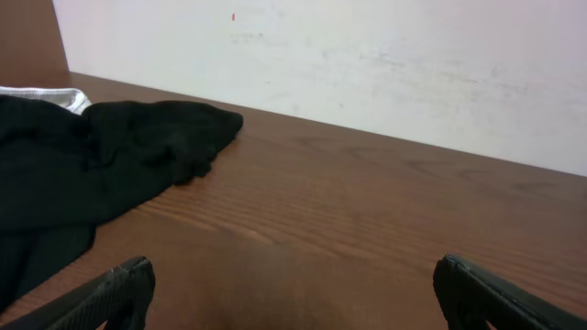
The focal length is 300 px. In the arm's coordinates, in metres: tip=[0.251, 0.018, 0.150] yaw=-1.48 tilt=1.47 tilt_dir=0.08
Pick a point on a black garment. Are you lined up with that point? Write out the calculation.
Black garment: pixel (90, 163)
Going straight down, the gripper lands: below the image
Offset right in the image ≈ -0.211 m
Offset up in the image ≈ 0.220 m
Image right, in the arm's axes = (cos(yaw), sin(yaw)) = (cos(-1.48), sin(-1.48)) = (0.091, -0.996)
Image up, in the arm's axes = (-sin(yaw), cos(yaw)) = (0.996, 0.091)
Move = offset right * image right + offset up * image up = -0.211 * (0.091, -0.996) + 0.220 * (0.996, 0.091) = (0.200, 0.230) m
New position = tip + move = (0.251, 0.018) + (0.200, 0.230) = (0.451, 0.248) m
Distance to move = sqrt(0.200^2 + 0.230^2) = 0.305 m
Lined up (within 0.02 m)? 0.305 >= 0.02, so no
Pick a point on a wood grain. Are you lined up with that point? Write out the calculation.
Wood grain: pixel (296, 243)
Going straight down, the gripper lands: below the image
Offset right in the image ≈ 0.032 m
Offset up in the image ≈ 0.172 m
Image right, in the arm's axes = (cos(yaw), sin(yaw)) = (cos(-1.48), sin(-1.48)) = (0.091, -0.996)
Image up, in the arm's axes = (-sin(yaw), cos(yaw)) = (0.996, 0.091)
Move = offset right * image right + offset up * image up = 0.032 * (0.091, -0.996) + 0.172 * (0.996, 0.091) = (0.174, -0.016) m
New position = tip + move = (0.251, 0.018) + (0.174, -0.016) = (0.425, 0.002) m
Distance to move = sqrt(0.174^2 + (-0.016)^2) = 0.175 m
Lined up (within 0.02 m)? 0.175 >= 0.02, so no
